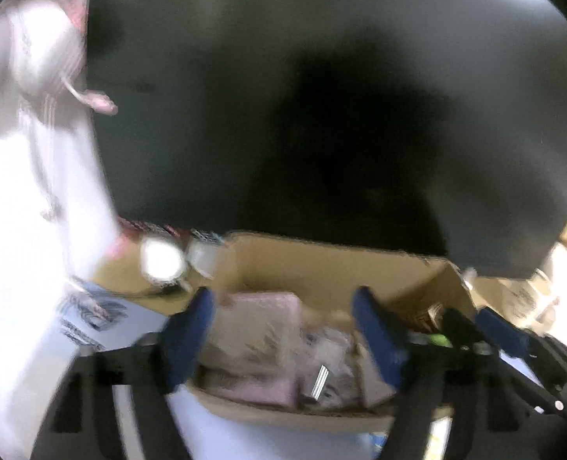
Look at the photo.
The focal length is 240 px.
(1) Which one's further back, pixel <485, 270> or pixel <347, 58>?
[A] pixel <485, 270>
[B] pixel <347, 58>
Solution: A
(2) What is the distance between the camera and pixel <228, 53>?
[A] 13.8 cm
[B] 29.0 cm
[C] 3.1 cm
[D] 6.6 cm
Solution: A
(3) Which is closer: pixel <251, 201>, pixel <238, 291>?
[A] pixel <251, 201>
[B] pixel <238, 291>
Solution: A
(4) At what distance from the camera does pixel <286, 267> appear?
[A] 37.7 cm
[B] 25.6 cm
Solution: B
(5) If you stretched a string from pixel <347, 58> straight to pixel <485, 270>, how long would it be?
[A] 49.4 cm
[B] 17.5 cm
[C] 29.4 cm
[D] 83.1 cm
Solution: C
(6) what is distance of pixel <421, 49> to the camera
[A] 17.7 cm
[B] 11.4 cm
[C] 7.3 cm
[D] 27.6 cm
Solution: B
